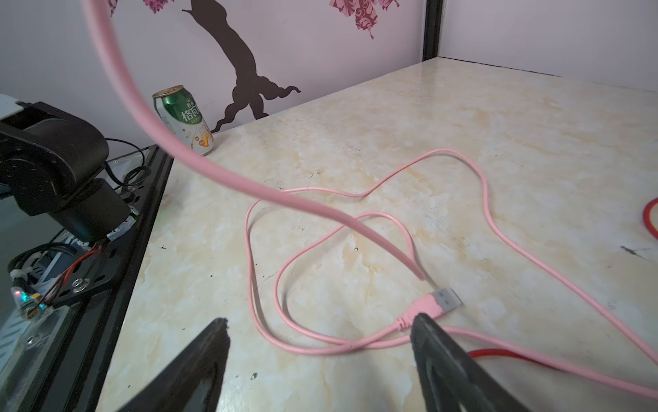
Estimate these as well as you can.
Question: Give me the range from the camera to pixel 138,275. Measure in cm. Roughly is fine. Write numbers in words.
Answer: twenty-six centimetres

Question: Pixel 211,155 or pixel 343,167, farther from camera?
Answer: pixel 211,155

Question: Let me check the distance from pixel 412,171 to pixel 343,167. Measure in cm. Roughly is fine. Write numbers in words.
Answer: nine centimetres

Question: Estimate depth: pixel 412,171. Measure in cm. Roughly is fine. Write numbers in words.
Answer: thirty centimetres

Question: Seen from the camera, which is farther off, pixel 473,74 or pixel 364,84?
Answer: pixel 364,84

Question: Guess how far pixel 508,372 is from the lens. Measure in cm. Roughly is fine. Write numbers in words.
Answer: fourteen centimetres

